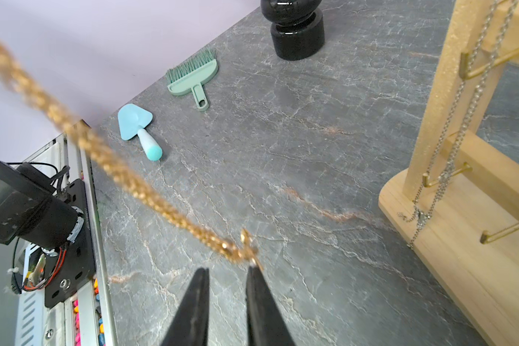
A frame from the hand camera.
Operator check: the jewelry display stand at (502, 270) left or right of TCP?
Answer: Right.
How much approach distance remains between the fingertips and the jewelry display stand at (502, 270)? No need to be exact. Spell it out.
Answer: Seven centimetres.
